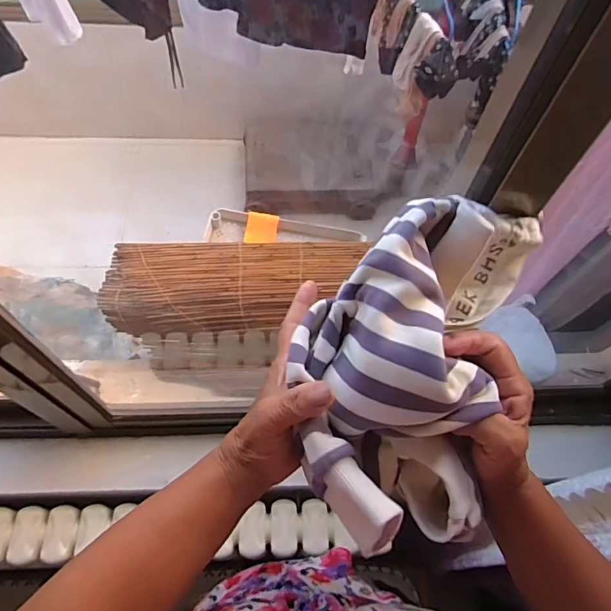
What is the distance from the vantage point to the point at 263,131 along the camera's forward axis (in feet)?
8.075

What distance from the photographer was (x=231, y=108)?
2.399 metres

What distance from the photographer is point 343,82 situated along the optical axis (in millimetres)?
2036

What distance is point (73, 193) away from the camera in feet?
7.927

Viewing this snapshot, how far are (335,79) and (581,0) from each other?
6.606 feet

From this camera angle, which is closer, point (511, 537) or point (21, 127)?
point (511, 537)

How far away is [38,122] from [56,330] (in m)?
1.213

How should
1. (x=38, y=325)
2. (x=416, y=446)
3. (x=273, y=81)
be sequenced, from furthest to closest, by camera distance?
1. (x=273, y=81)
2. (x=38, y=325)
3. (x=416, y=446)

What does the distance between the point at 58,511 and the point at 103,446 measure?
144mm

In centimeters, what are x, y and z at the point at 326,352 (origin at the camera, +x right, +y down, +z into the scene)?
(1.5, 3.3, 32.3)

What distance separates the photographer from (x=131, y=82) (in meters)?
2.262

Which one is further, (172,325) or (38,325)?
(38,325)

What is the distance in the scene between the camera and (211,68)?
90.56 inches

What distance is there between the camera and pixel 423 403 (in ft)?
0.925

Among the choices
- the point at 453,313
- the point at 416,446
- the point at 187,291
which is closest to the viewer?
the point at 416,446

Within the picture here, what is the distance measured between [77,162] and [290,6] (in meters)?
2.226

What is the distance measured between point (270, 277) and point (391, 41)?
0.572 metres

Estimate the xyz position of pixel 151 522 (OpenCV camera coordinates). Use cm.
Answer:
(-10.5, 14.8, 31.0)

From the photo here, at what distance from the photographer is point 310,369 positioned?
0.319 metres

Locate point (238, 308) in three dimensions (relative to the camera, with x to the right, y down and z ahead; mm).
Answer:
(-123, 5, 837)

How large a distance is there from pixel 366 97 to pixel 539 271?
1226mm

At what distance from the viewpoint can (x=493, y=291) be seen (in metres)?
0.362
